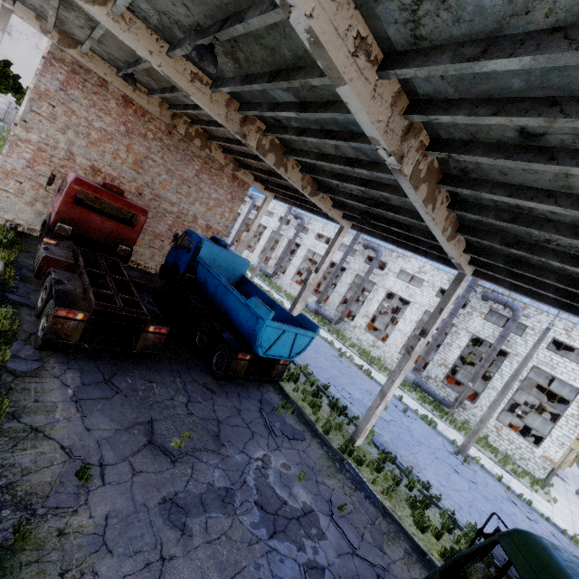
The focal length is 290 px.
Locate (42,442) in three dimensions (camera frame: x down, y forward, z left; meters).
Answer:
(2.77, 5.24, 4.48)

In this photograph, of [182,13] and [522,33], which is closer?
[522,33]

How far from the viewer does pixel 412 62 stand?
383 centimetres

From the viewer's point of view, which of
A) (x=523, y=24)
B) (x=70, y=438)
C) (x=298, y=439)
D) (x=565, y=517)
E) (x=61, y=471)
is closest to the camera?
(x=523, y=24)

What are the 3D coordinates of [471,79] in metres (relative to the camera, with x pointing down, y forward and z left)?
(-2.83, 3.89, -2.45)

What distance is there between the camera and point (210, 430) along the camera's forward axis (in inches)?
306

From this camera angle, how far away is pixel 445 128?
5.23m

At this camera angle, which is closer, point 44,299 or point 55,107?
point 44,299

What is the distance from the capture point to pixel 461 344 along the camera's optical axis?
25594 millimetres

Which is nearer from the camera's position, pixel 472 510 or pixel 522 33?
pixel 522 33

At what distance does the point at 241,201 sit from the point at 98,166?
25.8 ft

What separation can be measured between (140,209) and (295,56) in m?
9.42

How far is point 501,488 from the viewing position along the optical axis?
1514 cm

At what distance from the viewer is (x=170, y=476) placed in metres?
5.95

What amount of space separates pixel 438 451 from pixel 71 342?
55.7 feet

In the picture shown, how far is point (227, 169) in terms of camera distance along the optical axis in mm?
17516

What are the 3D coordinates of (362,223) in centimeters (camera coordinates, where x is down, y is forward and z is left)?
(-295, 1304, -328)

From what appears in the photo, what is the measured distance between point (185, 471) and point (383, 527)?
221 inches

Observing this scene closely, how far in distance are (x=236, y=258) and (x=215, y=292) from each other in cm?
316

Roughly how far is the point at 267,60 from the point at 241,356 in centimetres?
803

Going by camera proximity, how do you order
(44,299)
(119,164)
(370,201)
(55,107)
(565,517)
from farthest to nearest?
(565,517), (119,164), (55,107), (370,201), (44,299)

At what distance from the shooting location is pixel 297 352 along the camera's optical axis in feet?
35.9

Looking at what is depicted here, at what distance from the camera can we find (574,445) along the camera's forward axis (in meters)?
25.2
